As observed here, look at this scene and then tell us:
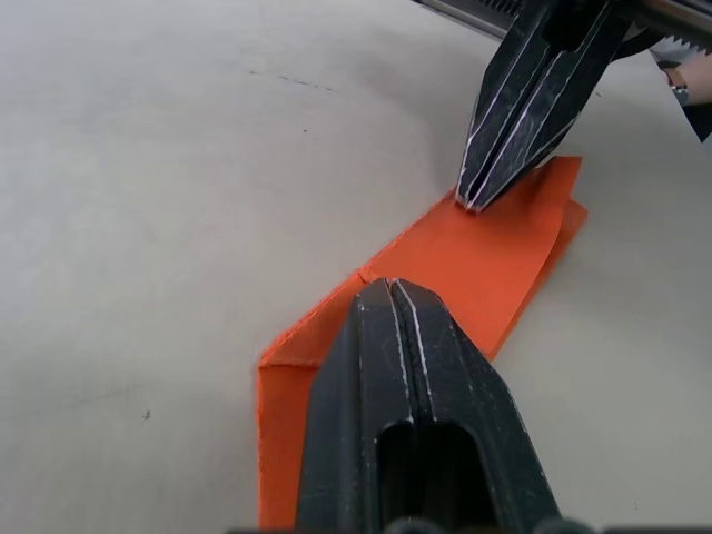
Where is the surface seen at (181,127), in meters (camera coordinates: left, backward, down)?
(0.050, -0.126, -0.040)

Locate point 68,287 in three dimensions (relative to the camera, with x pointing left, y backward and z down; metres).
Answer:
(0.060, -0.090, 0.005)

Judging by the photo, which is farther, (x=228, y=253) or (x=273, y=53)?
(x=273, y=53)

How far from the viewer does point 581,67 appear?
0.115 m

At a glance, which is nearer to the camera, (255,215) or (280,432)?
(280,432)

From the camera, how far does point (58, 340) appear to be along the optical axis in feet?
0.274

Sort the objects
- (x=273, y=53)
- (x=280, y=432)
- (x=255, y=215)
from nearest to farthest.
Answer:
1. (x=280, y=432)
2. (x=255, y=215)
3. (x=273, y=53)

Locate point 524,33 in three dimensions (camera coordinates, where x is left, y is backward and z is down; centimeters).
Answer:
(-4.7, -12.2, -6.5)

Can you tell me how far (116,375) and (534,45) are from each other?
130 mm

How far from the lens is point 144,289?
3.69 inches

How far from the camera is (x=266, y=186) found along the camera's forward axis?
0.120 m

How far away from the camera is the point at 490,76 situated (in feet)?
0.406

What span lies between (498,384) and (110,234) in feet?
0.291

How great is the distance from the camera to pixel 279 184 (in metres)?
0.122

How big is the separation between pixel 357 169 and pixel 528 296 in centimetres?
6.1

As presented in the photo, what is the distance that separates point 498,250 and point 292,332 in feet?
0.208

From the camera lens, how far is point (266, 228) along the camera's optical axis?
11.1 cm

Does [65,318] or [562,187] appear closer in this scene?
[65,318]

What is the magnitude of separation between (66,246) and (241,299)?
40mm

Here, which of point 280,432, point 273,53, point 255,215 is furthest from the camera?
point 273,53

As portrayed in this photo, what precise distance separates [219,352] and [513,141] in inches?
3.56

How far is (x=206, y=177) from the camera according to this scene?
0.117 m

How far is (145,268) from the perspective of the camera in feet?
0.317
